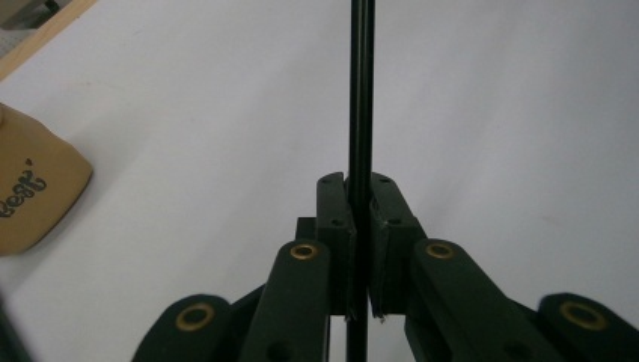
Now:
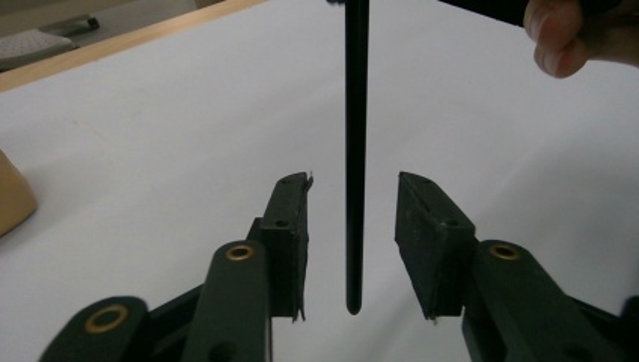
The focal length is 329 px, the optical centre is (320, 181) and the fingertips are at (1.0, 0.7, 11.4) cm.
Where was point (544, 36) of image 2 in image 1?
out of view
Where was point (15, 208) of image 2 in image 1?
[77, 171]
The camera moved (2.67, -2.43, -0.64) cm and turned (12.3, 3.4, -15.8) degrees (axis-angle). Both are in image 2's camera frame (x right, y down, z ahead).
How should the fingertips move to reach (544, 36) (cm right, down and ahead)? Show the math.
Same point in image 1: out of view, so can't triangulate
Depth by eye ≈ 13.4 cm
Right of the camera ≈ 9.3 cm
Down from the camera ≈ -6.0 cm
Offset = (right, down, depth) - fingertips = (9.3, -6.0, 13.4) - (1.0, 0.7, 11.4) = (8.3, -6.7, 2.0) cm
Would the fingertips close on that exact spot? no
